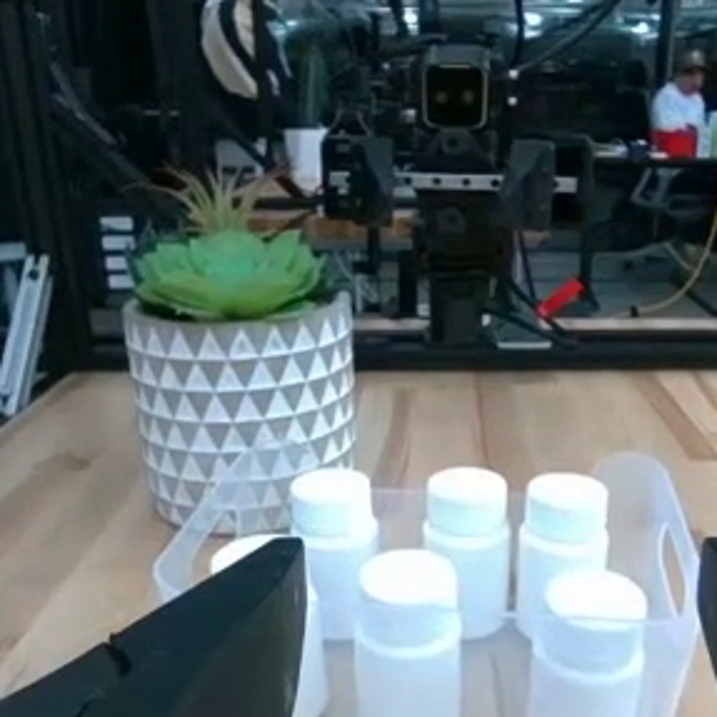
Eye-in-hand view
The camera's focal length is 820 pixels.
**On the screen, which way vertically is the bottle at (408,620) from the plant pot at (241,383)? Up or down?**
Down

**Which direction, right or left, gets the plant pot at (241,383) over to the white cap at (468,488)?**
Right

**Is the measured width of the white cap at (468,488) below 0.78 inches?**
No

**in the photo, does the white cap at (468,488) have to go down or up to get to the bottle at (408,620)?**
Down

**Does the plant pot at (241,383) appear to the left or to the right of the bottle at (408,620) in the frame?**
Left

